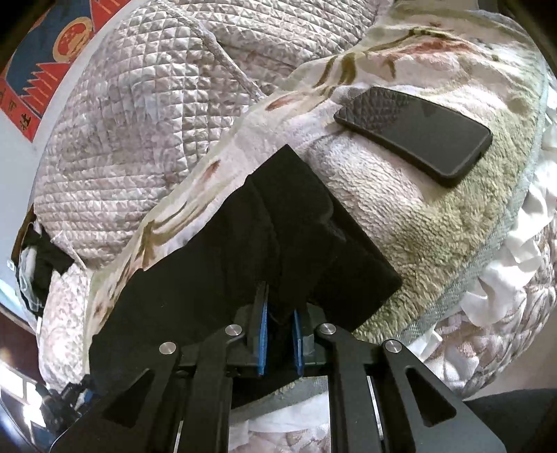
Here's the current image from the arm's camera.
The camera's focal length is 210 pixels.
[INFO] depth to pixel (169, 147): 17.1 in.
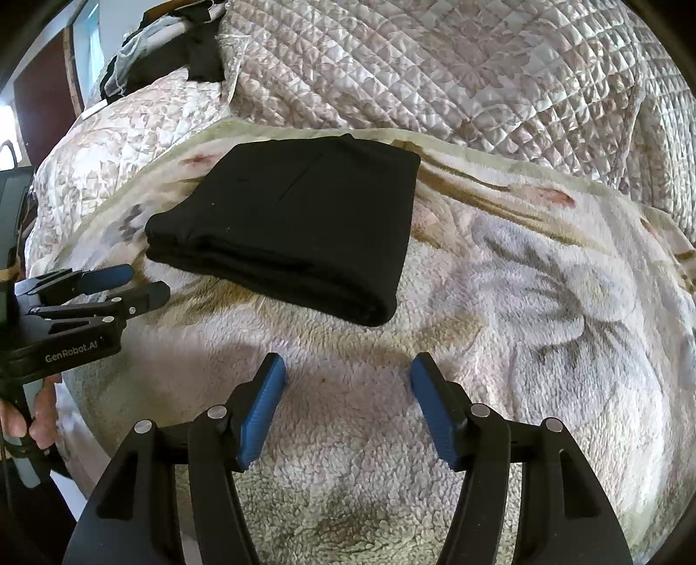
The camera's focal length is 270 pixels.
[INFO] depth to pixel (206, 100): 15.4 in.
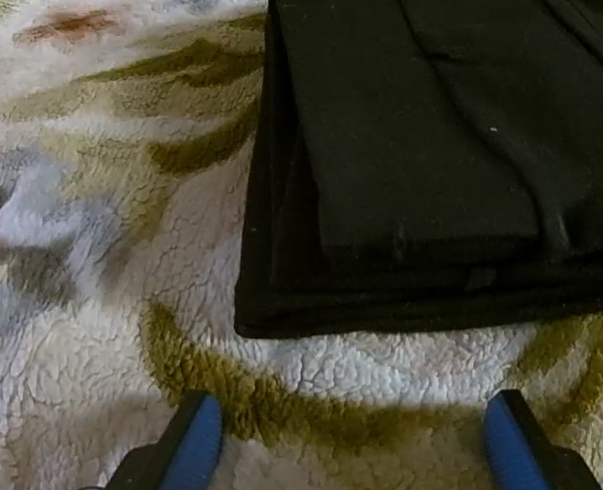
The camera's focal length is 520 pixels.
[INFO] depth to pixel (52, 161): 7.1 in.
